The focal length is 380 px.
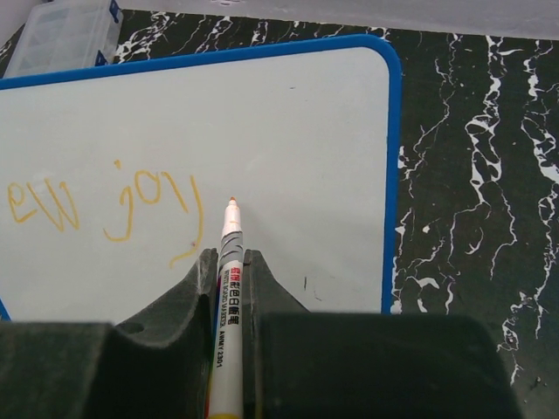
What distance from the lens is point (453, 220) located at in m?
0.334

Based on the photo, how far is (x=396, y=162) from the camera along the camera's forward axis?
0.666ft

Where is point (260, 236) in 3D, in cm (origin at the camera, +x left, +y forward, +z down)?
(1.2, 23.1, 1.7)

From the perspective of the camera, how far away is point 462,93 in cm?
40.0

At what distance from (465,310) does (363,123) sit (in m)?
0.185

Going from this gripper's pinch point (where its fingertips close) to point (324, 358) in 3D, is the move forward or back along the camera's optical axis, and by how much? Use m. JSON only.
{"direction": "back", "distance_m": 0.116}

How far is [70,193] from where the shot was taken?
233 millimetres

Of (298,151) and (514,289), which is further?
(514,289)

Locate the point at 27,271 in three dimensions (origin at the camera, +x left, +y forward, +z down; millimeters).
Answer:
(184, 262, 45)

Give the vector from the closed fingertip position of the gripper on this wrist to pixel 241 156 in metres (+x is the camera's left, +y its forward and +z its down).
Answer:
(0.003, 0.063, -0.049)

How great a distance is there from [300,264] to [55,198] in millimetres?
163

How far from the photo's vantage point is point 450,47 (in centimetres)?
43.5

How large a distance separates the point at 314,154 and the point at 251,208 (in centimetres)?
4.9

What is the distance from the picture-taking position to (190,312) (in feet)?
0.273

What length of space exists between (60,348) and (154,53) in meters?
0.561

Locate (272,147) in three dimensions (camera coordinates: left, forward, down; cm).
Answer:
(0.4, 20.7, -3.3)

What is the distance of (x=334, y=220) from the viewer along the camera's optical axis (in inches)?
8.71

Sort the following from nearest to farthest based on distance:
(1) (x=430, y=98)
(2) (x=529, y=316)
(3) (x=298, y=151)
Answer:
(3) (x=298, y=151)
(2) (x=529, y=316)
(1) (x=430, y=98)

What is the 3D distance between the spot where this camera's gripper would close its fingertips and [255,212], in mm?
79

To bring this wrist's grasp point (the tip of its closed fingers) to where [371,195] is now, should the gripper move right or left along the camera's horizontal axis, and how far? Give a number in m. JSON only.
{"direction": "right", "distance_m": 0.069}

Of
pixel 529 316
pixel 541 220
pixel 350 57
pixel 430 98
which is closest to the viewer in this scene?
pixel 350 57

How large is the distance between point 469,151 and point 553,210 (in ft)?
0.273

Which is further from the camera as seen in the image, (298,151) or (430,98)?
(430,98)

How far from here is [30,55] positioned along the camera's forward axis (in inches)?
19.65

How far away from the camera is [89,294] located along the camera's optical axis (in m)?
0.268

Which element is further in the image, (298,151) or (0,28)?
(0,28)

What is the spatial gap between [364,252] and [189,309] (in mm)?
160
